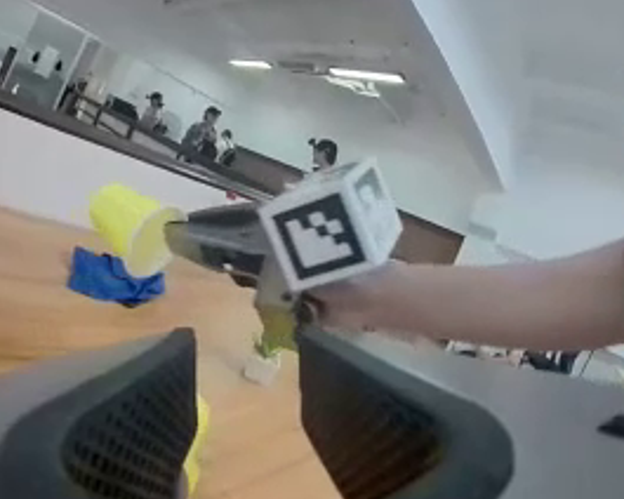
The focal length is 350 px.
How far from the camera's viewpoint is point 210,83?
5.08 m

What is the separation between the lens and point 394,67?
4.30 meters

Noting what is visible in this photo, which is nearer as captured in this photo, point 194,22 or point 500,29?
point 500,29

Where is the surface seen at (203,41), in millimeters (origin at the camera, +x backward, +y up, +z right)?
(-4825, 3313, -1681)

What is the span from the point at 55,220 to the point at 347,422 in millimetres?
851

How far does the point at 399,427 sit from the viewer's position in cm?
8.4

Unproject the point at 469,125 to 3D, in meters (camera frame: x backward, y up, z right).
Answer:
(-2.786, 0.969, 1.346)

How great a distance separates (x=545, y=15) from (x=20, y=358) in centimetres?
397.4

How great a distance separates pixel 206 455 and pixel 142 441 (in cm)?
36.2

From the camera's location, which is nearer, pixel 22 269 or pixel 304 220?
pixel 304 220

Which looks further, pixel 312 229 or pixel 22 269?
pixel 22 269

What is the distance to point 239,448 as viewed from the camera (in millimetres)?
430

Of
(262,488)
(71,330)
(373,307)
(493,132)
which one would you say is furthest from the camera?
(493,132)

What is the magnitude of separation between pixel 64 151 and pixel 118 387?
2.574ft

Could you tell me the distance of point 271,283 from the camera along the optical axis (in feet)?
0.87

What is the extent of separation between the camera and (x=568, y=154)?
408.5 centimetres

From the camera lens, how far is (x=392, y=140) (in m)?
5.26

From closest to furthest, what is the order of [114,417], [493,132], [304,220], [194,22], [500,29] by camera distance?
[114,417] < [304,220] < [500,29] < [493,132] < [194,22]

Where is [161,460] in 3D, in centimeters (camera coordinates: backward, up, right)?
(-9.8, -6.6, -4.2)

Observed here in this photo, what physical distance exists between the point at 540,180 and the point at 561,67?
4.897 feet

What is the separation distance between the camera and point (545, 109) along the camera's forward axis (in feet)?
13.13

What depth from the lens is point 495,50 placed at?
259.2 cm

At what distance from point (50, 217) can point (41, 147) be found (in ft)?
0.57
